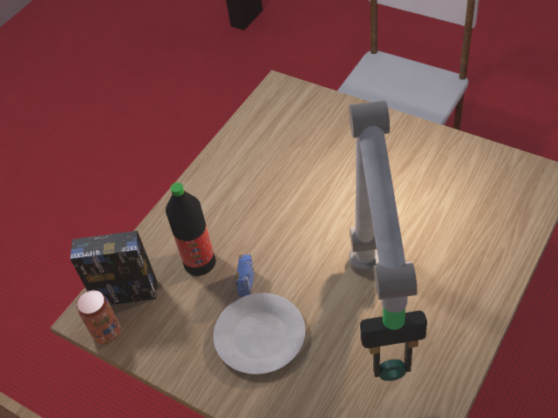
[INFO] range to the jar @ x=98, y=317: 1.82 meters.
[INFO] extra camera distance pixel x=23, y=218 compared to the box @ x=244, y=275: 1.40 meters.
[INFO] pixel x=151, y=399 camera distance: 2.71 meters.
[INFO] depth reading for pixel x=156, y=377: 1.85 meters.
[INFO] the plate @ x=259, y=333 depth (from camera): 1.89 meters.
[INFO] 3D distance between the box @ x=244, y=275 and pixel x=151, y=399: 1.02 meters.
